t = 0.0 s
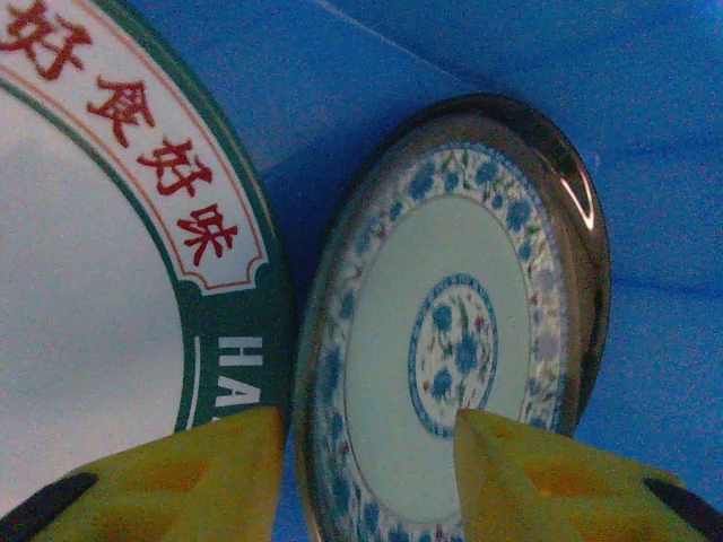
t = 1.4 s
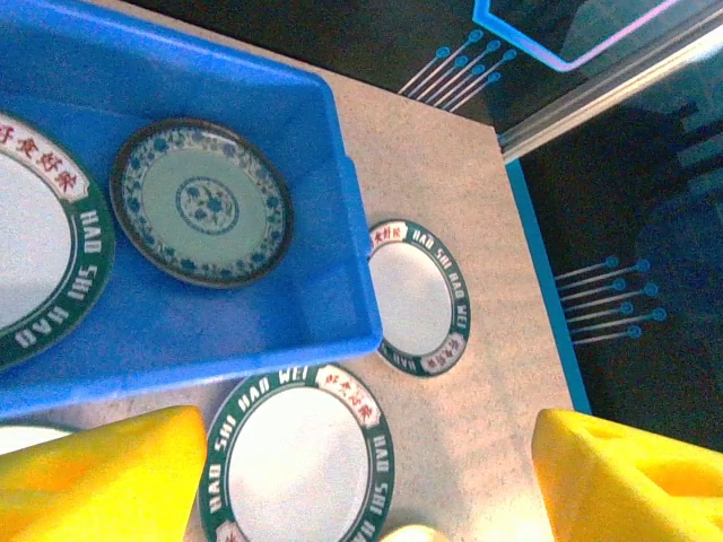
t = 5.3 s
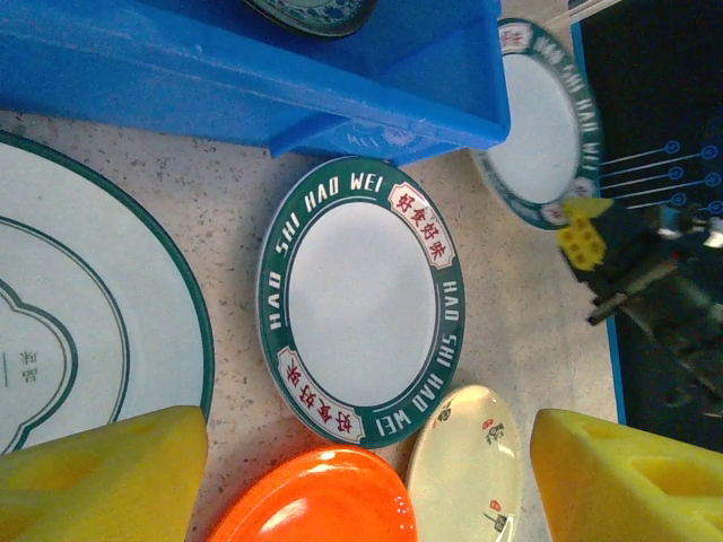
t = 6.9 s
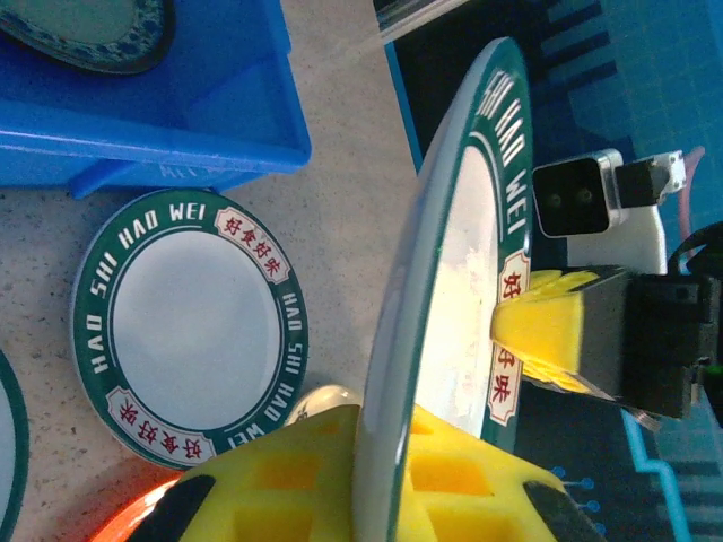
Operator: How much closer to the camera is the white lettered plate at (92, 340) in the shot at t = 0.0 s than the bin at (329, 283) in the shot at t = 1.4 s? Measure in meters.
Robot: 0.276 metres
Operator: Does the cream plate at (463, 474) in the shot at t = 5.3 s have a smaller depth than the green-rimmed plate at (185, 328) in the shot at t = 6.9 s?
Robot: No
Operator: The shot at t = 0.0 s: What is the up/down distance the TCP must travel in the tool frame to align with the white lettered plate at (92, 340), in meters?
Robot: 0.015 metres up
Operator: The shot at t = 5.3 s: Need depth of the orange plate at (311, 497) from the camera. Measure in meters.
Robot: 0.240 metres
